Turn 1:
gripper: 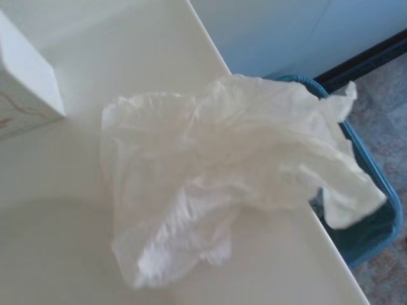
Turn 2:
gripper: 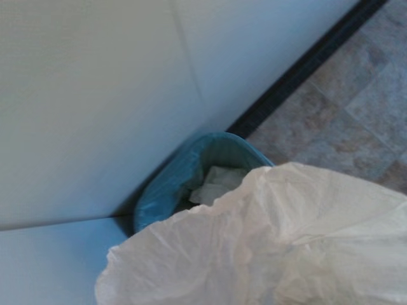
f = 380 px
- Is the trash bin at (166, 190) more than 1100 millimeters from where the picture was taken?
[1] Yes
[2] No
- [2] No
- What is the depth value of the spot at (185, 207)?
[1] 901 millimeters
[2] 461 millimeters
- [1] 901 millimeters
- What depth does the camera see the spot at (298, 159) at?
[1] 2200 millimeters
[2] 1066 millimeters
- [2] 1066 millimeters
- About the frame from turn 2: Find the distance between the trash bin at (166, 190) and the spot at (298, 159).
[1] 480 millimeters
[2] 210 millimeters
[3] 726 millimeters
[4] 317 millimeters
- [1] 480 millimeters
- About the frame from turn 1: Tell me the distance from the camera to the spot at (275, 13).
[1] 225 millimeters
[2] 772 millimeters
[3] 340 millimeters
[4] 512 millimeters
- [4] 512 millimeters
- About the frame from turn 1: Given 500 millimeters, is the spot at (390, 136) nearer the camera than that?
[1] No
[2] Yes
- [1] No
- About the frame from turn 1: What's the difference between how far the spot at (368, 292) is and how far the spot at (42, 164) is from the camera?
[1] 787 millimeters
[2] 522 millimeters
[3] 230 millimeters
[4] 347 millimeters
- [1] 787 millimeters
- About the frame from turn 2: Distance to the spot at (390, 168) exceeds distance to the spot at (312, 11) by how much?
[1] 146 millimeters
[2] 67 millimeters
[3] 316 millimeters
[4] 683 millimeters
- [3] 316 millimeters
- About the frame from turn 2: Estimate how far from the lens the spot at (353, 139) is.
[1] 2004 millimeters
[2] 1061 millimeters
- [2] 1061 millimeters
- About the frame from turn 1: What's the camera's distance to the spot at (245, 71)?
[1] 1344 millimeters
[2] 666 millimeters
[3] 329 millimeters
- [2] 666 millimeters
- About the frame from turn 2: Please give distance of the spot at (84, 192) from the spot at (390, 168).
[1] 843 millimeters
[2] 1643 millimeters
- [1] 843 millimeters
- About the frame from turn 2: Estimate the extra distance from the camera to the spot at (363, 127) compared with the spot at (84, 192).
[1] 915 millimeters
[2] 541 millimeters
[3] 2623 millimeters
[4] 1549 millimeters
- [2] 541 millimeters
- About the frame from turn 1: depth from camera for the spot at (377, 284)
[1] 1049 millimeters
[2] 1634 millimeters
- [1] 1049 millimeters
